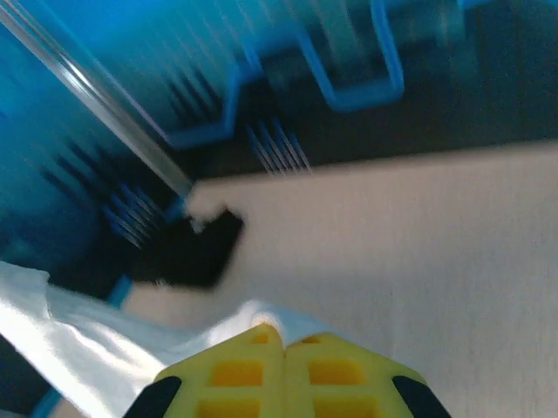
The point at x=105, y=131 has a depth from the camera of 84 cm.
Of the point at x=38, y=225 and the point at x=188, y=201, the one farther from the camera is the point at x=188, y=201.
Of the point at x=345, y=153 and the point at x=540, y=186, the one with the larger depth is the point at x=345, y=153.
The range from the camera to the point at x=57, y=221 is 75 cm.
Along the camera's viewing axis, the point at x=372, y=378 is 6 cm out.
